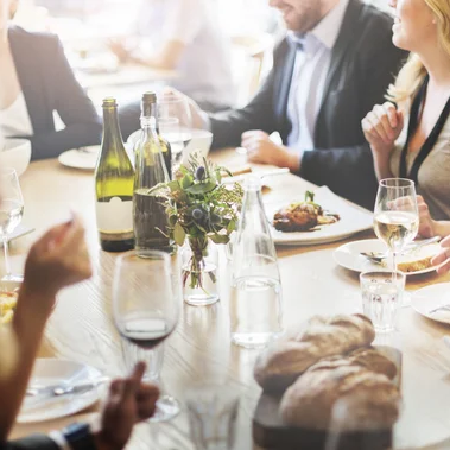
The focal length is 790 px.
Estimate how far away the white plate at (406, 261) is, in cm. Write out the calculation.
Edge pixels: (333, 254), (431, 259)
Physical span ~ 19.4 cm
Apparent span = sqrt((431 - 333)**2 + (259 - 254)**2) = 98 px
Depth = focal length * physical span / apparent span = 790 * 19.4 / 98 = 156.4 cm
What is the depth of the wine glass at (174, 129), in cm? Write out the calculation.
Edge pixels: (168, 93), (172, 175)
Physical span ~ 20.6 cm
Apparent span = sqrt((172 - 168)**2 + (175 - 93)**2) = 82 px
Depth = focal length * physical span / apparent span = 790 * 20.6 / 82 = 198.5 cm
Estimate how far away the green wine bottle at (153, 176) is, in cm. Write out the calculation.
Edge pixels: (150, 92), (153, 251)
Physical span ~ 31.6 cm
Apparent span = sqrt((153 - 150)**2 + (251 - 92)**2) = 159 px
Depth = focal length * physical span / apparent span = 790 * 31.6 / 159 = 157.0 cm
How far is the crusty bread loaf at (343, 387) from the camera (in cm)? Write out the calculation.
Edge pixels: (279, 406), (400, 395)
Physical span ~ 13.3 cm
Apparent span = sqrt((400 - 279)**2 + (406 - 395)**2) = 121 px
Depth = focal length * physical span / apparent span = 790 * 13.3 / 121 = 86.8 cm
